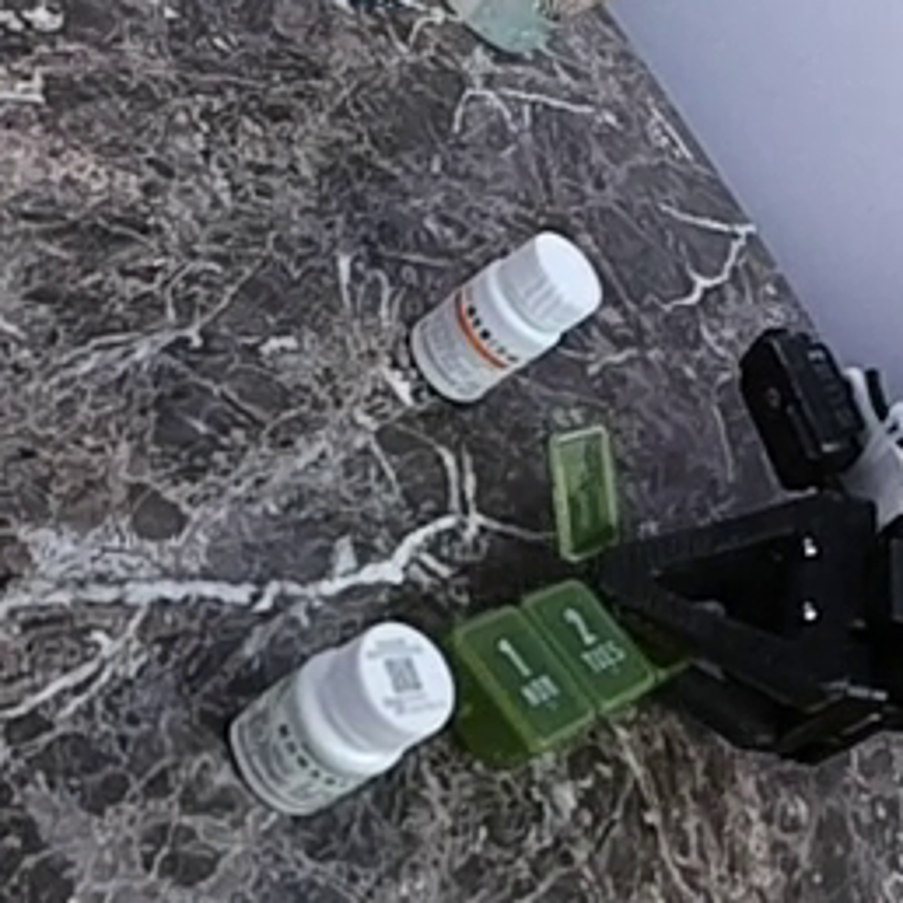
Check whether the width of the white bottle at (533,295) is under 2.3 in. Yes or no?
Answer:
Yes
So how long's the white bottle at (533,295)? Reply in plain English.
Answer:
The length of the white bottle at (533,295) is about 2.5 in.
